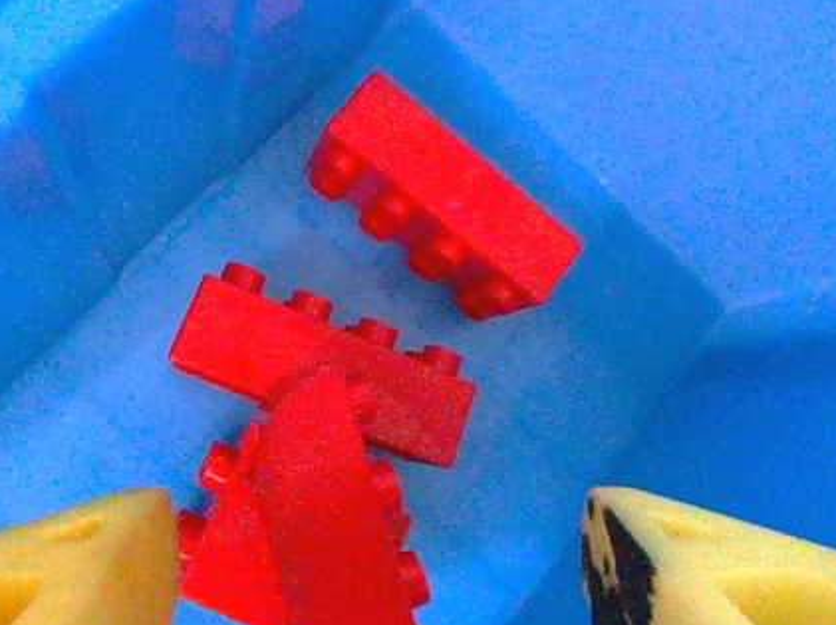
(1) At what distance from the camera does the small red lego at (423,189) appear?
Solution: ~17.4 centimeters.
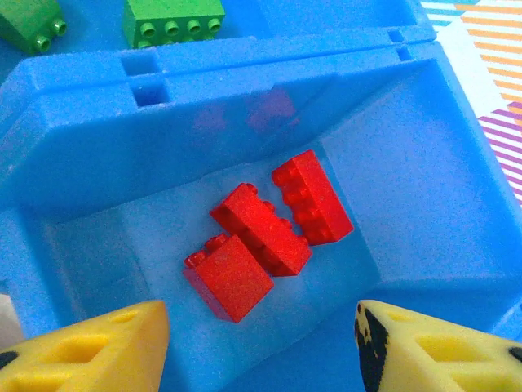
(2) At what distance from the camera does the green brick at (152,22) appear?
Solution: ~19.9 centimeters.
